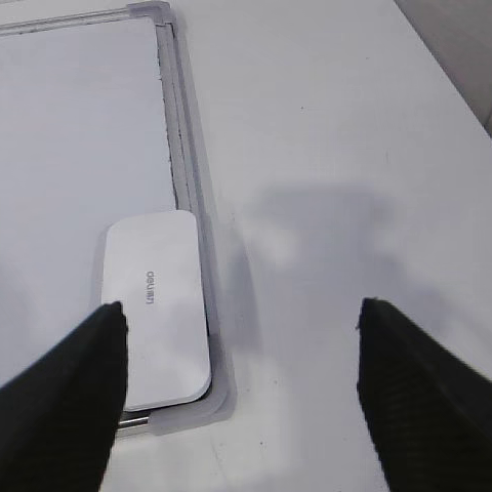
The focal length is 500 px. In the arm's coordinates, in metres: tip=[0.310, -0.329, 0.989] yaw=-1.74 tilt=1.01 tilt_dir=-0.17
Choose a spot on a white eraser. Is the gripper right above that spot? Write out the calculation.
White eraser: at (157, 309)
Spot straight below the gripper: (238, 465)
Error right in the image ≈ -0.047 m
Error up in the image ≈ 0.080 m
Image right, in the arm's axes = (cos(yaw), sin(yaw)) = (cos(-1.74), sin(-1.74)) = (-0.168, -0.986)
Image up, in the arm's axes = (-sin(yaw), cos(yaw)) = (0.986, -0.168)
Move = error right × image right + error up × image up = -0.047 × (-0.168, -0.986) + 0.080 × (0.986, -0.168) = (0.087, 0.033) m
Goal = tip + move = (0.310, -0.329) + (0.087, 0.033) = (0.397, -0.296) m
Length of the move = √(0.087² + 0.033²) = 0.093 m
Lined up (within 0.02 m)? 0.093 ≥ 0.02, so no
